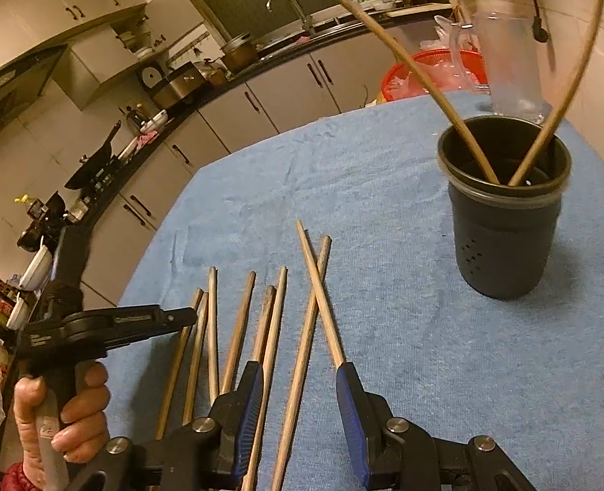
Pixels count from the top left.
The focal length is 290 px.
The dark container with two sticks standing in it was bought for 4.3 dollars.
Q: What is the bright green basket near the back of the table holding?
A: The basket is red rather than green, and it seems to hold clear plastic bags or wrapping.
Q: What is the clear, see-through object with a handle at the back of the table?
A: It is a transparent jug.
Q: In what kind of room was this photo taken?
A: It was taken in a kitchen, with cabinets and a counter in the background.
Q: Is the camera closer to the surface at column 311, row 186 than to the surface at column 188, row 416? (Y/N)
A: N
Q: Which of the dark holder cup at column 505, row 238 and the surface at column 377, row 416 is the camera farther from? Reply in plain English.
A: I think the dark holder cup at column 505, row 238.
Q: how far between the dark holder cup at column 505, row 238 and the blue-covered worktop at column 388, row 319
Reply in plain English.
A: 0.10 metres
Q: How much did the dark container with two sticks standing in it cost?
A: It cost 4.3 dollars.
Q: Tell me the distance from the viewpoint to the blue-covered worktop at column 388, row 319. Reply in plain English.
A: Its depth is about 0.20 metres.
